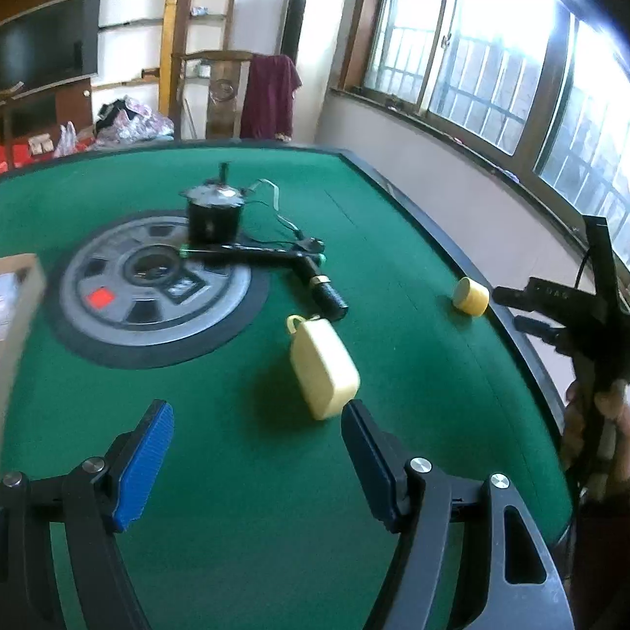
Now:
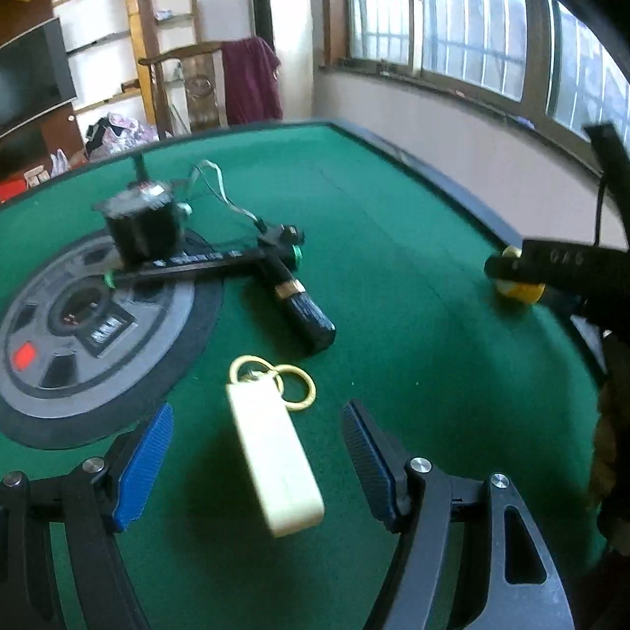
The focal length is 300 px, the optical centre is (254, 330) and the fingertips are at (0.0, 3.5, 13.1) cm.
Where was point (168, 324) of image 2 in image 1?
[232, 290]
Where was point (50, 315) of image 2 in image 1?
[123, 269]
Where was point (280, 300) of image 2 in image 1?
[313, 285]
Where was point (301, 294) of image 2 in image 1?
[327, 283]
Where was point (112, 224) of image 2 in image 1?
[192, 210]
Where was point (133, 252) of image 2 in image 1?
[203, 235]
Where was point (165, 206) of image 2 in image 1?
[239, 206]
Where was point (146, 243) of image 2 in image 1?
[213, 230]
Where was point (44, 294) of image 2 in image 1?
[113, 252]
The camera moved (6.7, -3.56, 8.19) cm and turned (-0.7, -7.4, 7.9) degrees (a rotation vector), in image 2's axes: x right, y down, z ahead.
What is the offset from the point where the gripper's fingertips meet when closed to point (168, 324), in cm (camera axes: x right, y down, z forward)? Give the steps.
Match in image 1: (232, 290)
Lens distortion: small
Corrected for the turn = (232, 290) rotated by (0.7, 7.4, -7.9) degrees = (265, 287)
Parallax in x = 265 - 168 = 97 px
Pixels from centre = 265 - 254 = 11 px
Depth = (focal length * move right - pixels from centre * move ahead) / parallax = (300 * 6.7 - 11 * 8.19) / 97 = (2010 - 90.09) / 97 = 1919.91 / 97 = 19.8 cm
Right of the camera ~ -5.9 cm
Down from the camera ~ -0.4 cm
From the fingertips = (right, down, depth) - fingertips = (-5.9, -0.4, 19.8) - (0.0, 3.5, 13.1) = (-5.9, -3.9, 6.7) cm
Is that point where the fingertips would close? no
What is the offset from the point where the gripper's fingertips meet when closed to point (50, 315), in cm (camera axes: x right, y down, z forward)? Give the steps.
Match in image 1: (123, 269)
Lens distortion: too large to triangulate
Estimated depth ~ 20.6 cm
Right of the camera ~ -16.9 cm
Down from the camera ~ -1.2 cm
From the fingertips = (right, down, depth) - fingertips = (-16.9, -1.2, 20.6) - (0.0, 3.5, 13.1) = (-16.9, -4.7, 7.5) cm
Is that point where the fingertips would close? no
